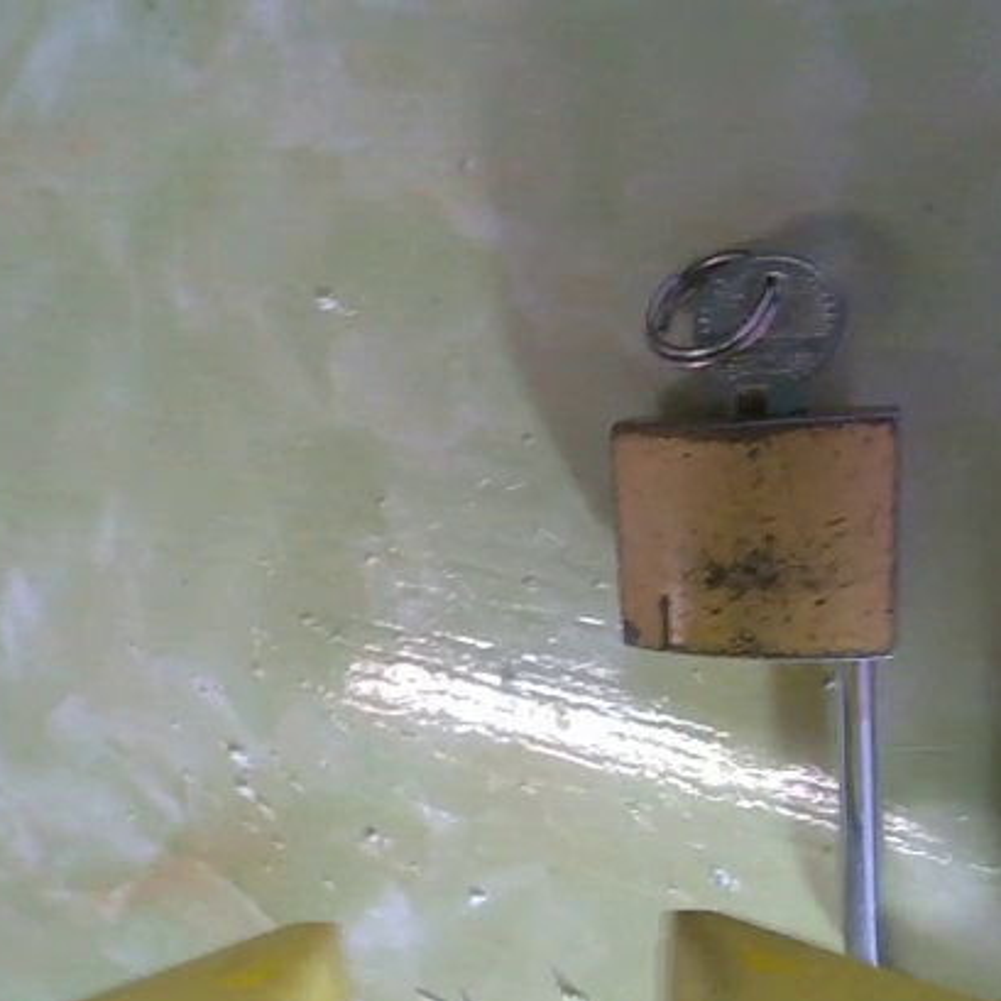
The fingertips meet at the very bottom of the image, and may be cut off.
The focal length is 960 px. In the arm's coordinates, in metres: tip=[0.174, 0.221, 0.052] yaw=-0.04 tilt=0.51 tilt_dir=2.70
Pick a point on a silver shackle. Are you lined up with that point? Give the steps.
Silver shackle: at (860, 830)
Spot straight below the gripper: (644, 791)
Offset right in the picture: about 0.028 m
Offset up in the picture: about 0.000 m
Picture right, in the arm's axes = (cos(yaw), sin(yaw)) = (cos(-0.04), sin(-0.04)) = (0.999, -0.040)
Picture up, in the arm's axes = (-sin(yaw), cos(yaw)) = (0.040, 0.999)
Move = offset right * picture right + offset up * picture up = 0.028 * (0.999, -0.040) + 0.000 * (0.040, 0.999) = (0.028, -0.001) m
Target = tip + move = (0.174, 0.221) + (0.028, -0.001) = (0.202, 0.220) m
Length of the move = sqrt(0.028^2 + (-0.001)^2) = 0.028 m
Lined up (within 0.02 m)? 0.028 >= 0.02, so no
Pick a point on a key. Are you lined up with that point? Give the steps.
Key: at (745, 319)
Spot straight below the gripper: (644, 791)
Offset right in the picture: about 0.013 m
Offset up in the picture: about 0.061 m
Picture right, in the arm's axes = (cos(yaw), sin(yaw)) = (cos(-0.04), sin(-0.04)) = (0.999, -0.040)
Picture up, in the arm's axes = (-sin(yaw), cos(yaw)) = (0.040, 0.999)
Move = offset right * picture right + offset up * picture up = 0.013 * (0.999, -0.040) + 0.061 * (0.040, 0.999) = (0.015, 0.060) m
Target = tip + move = (0.174, 0.221) + (0.015, 0.060) = (0.189, 0.281) m
Length of the move = sqrt(0.015^2 + 0.060^2) = 0.062 m
Lined up (within 0.02 m)? 0.062 >= 0.02, so no
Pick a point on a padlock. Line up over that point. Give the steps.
Padlock: at (757, 534)
Spot straight below the gripper: (644, 791)
Offset right in the picture: about 0.017 m
Offset up in the picture: about 0.039 m
Picture right, in the arm's axes = (cos(yaw), sin(yaw)) = (cos(-0.04), sin(-0.04)) = (0.999, -0.040)
Picture up, in the arm's axes = (-sin(yaw), cos(yaw)) = (0.040, 0.999)
Move = offset right * picture right + offset up * picture up = 0.017 * (0.999, -0.040) + 0.039 * (0.040, 0.999) = (0.019, 0.038) m
Target = tip + move = (0.174, 0.221) + (0.019, 0.038) = (0.193, 0.259) m
Length of the move = sqrt(0.019^2 + 0.038^2) = 0.042 m
Lined up already (within 0.02 m)? 0.042 >= 0.02, so no
